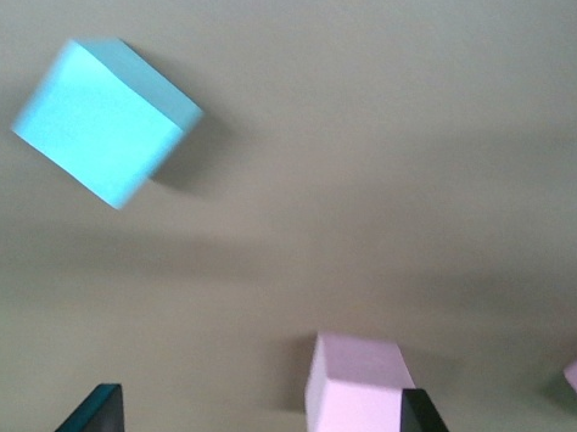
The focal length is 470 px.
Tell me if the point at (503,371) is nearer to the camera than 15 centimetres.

No

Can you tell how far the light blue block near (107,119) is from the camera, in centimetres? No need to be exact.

23 centimetres

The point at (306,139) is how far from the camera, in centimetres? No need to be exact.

29 centimetres

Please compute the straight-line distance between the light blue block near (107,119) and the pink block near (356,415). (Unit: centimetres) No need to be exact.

22 centimetres

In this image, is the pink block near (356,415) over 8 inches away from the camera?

Yes

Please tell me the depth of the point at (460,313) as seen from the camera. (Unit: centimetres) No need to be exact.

34 centimetres

